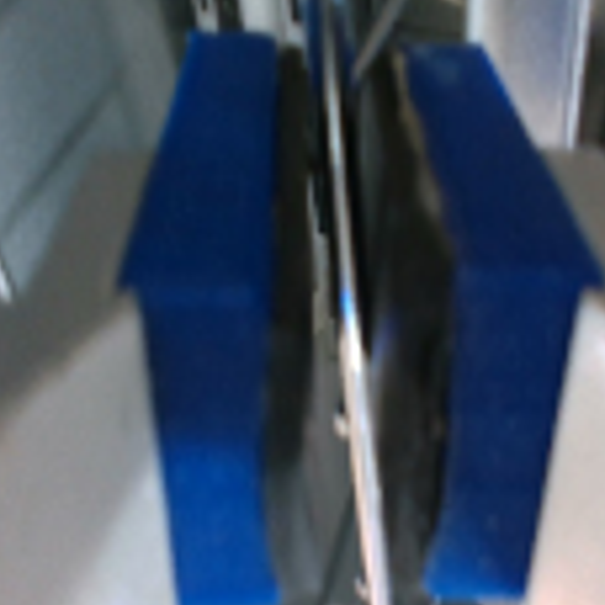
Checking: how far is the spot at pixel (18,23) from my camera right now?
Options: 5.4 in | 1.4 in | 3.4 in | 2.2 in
5.4 in
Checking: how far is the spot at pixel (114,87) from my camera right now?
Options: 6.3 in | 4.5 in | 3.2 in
6.3 in
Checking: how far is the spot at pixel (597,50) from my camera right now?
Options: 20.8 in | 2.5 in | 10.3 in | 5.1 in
10.3 in
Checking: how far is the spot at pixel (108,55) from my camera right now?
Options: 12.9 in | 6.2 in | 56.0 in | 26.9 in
6.2 in
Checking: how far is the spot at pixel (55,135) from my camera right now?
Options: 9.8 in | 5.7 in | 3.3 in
5.7 in
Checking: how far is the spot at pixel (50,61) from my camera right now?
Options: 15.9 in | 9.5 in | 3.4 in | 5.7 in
5.7 in
